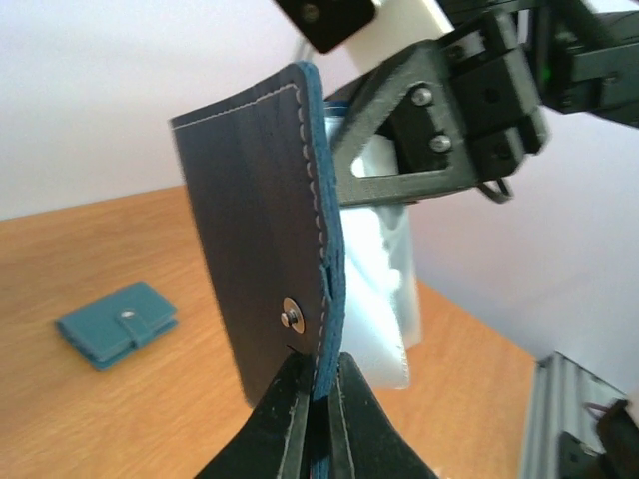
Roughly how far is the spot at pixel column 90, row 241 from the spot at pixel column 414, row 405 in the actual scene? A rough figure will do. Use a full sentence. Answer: The 3D distance between the spot at pixel column 90, row 241 and the spot at pixel column 414, row 405 comes to 49 centimetres.
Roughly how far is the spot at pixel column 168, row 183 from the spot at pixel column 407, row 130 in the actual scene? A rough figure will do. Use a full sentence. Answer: The 3D distance between the spot at pixel column 168, row 183 and the spot at pixel column 407, row 130 comes to 65 centimetres.
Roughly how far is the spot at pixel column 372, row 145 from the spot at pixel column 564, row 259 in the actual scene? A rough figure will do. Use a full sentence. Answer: The 3D distance between the spot at pixel column 372, row 145 and the spot at pixel column 564, row 259 comes to 66 centimetres.
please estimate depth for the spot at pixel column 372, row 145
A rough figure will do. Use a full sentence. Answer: In this image, the depth of the spot at pixel column 372, row 145 is roughly 16 centimetres.
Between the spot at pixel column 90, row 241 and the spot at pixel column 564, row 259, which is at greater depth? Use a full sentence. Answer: In terms of distance to the camera, between the spot at pixel column 90, row 241 and the spot at pixel column 564, row 259 the larger belongs to the spot at pixel column 564, row 259.
